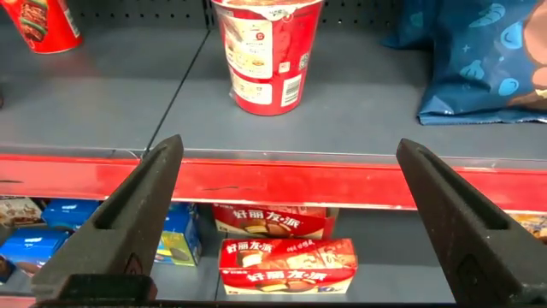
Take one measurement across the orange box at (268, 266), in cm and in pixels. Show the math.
True span ≈ 25.3 cm
Edges: (219, 266), (357, 266)
Span in the image = 357 - 219 = 138 px
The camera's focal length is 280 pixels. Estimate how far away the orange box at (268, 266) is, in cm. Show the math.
Depth = focal length × true span / span in the image = 280 × 25.3 / 138 = 51.3 cm
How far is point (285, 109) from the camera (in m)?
0.285
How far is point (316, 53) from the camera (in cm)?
39.7
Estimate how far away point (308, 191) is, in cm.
24.9
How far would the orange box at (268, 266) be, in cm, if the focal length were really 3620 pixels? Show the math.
Depth = focal length × true span / span in the image = 3620 × 25.3 / 138 = 663.7 cm
